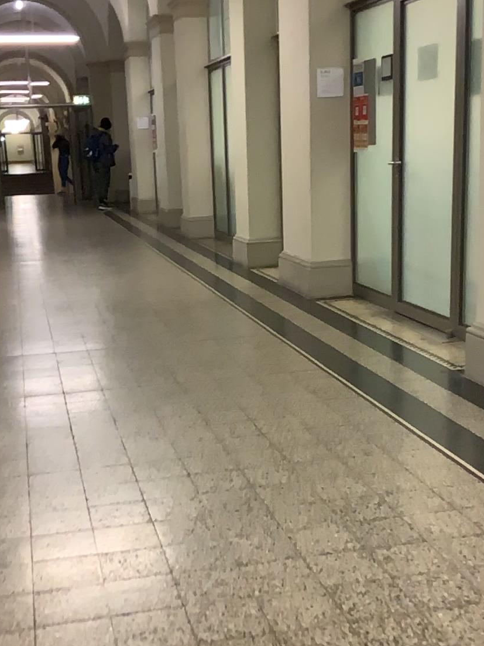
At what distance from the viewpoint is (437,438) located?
386 cm

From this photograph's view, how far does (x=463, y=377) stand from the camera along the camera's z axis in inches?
187

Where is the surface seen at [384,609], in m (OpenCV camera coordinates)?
(0.38, 0.76, 2.46)

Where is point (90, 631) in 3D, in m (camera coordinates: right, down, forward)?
(-0.39, 0.80, 2.39)

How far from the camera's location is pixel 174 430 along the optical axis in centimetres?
410

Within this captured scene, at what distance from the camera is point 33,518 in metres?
3.16

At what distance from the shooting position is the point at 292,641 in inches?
91.7

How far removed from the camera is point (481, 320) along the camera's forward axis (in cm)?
479

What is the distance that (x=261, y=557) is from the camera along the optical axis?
2814 millimetres

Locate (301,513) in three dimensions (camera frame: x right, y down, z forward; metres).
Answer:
(0.20, 0.64, 3.14)

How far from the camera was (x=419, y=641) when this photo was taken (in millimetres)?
2306

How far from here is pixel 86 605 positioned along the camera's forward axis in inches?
99.6
